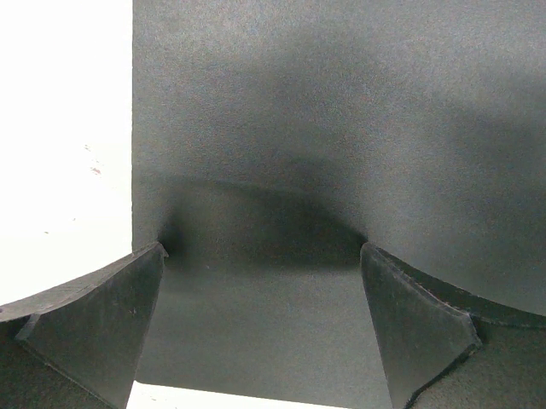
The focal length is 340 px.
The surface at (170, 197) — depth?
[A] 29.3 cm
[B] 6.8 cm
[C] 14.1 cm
C
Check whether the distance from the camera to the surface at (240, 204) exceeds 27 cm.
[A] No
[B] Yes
A
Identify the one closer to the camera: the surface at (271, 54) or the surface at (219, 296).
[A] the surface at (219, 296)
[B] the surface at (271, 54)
B
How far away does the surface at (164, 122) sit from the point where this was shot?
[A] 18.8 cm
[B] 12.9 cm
B
